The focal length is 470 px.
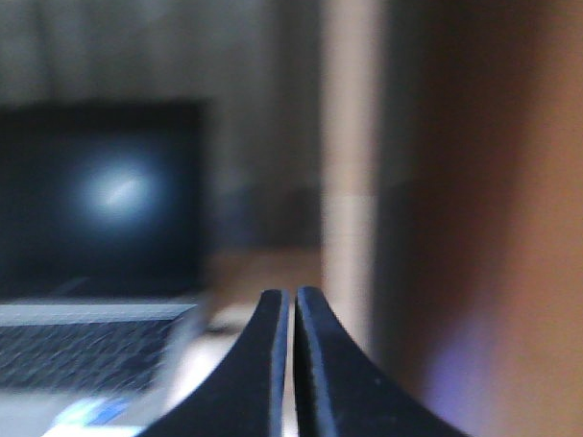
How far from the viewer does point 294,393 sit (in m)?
0.114

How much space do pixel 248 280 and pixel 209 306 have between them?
6.9 centimetres

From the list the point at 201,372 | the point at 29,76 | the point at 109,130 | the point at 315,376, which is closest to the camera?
the point at 315,376

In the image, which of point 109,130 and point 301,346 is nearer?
point 301,346

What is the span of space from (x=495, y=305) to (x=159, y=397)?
28.1cm

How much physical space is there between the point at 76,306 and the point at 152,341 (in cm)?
11.7

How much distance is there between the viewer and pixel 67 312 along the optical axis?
50.8cm

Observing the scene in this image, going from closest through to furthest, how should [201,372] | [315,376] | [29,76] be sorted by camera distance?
[315,376], [201,372], [29,76]

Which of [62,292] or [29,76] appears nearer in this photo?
[62,292]

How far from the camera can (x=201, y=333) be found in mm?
476

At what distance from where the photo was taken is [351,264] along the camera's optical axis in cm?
30.3

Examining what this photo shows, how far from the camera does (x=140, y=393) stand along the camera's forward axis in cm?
40.4

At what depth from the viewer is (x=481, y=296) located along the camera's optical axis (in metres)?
0.397

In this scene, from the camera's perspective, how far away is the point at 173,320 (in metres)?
0.486

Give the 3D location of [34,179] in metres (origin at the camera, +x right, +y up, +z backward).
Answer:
(-0.287, 0.044, -0.534)

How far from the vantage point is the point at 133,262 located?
1.737ft

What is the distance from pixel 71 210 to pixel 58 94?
7.60 inches

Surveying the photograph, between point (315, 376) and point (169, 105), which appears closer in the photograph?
point (315, 376)

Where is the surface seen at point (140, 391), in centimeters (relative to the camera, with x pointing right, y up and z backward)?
(-12.6, -14.5, -40.6)

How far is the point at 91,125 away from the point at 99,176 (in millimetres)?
57

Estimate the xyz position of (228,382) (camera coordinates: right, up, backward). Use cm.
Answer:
(-1.0, -2.6, -7.7)

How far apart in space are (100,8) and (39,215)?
10.50 inches

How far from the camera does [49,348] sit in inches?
18.07
